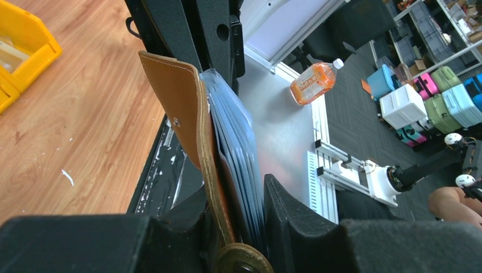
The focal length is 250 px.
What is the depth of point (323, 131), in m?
0.95
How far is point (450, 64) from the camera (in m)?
3.58
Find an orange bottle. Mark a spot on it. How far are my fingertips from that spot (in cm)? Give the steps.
Where the fingertips would meet: at (244, 169), depth: about 14.9 cm
Orange bottle: at (314, 83), depth: about 84.1 cm
Forward = object depth - fingertip depth = 84.1 - 14.9 = 69.2 cm
Right of the fingertips: about 23.6 cm
Down from the fingertips: about -20.7 cm
Total distance = sqrt(forward^2 + right^2 + down^2) = sqrt(69.2^2 + 23.6^2 + (-20.7)^2) = 76.0 cm
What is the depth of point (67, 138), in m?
0.44
